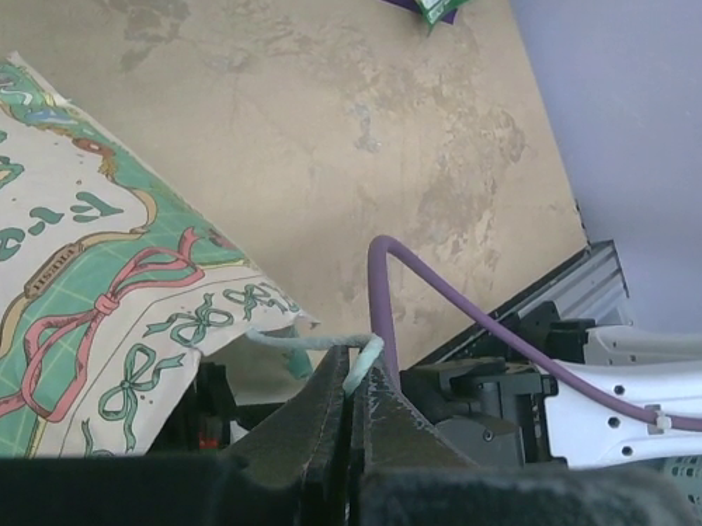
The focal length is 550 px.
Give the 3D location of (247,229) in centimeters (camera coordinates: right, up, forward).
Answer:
(-9.5, 3.1, 51.5)

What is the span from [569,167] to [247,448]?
875 mm

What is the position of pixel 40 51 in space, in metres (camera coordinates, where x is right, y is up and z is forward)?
(-0.240, 0.164, 0.434)

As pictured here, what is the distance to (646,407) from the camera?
294 mm

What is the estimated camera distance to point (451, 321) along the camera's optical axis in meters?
0.647

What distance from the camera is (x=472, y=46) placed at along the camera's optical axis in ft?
2.383

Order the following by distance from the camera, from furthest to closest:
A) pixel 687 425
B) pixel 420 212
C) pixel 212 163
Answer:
1. pixel 420 212
2. pixel 212 163
3. pixel 687 425

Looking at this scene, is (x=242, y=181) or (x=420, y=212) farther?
(x=420, y=212)

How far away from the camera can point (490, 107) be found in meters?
0.734

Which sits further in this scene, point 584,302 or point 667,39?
point 584,302

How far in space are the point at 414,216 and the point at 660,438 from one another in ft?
1.268

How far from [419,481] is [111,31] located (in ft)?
1.712

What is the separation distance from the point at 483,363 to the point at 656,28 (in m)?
0.616

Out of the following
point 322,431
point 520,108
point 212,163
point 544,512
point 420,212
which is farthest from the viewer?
point 520,108

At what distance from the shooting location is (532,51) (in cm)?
83.0

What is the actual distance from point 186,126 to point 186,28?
9.3 centimetres

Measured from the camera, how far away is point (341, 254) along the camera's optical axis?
1.872ft

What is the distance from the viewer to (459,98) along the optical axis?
699mm

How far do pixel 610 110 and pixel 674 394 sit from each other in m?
0.603

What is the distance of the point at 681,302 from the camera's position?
0.797m

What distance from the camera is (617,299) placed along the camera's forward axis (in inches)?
33.25

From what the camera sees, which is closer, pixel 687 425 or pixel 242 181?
pixel 687 425

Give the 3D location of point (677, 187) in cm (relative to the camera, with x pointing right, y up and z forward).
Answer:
(46.3, 10.8, 74.1)
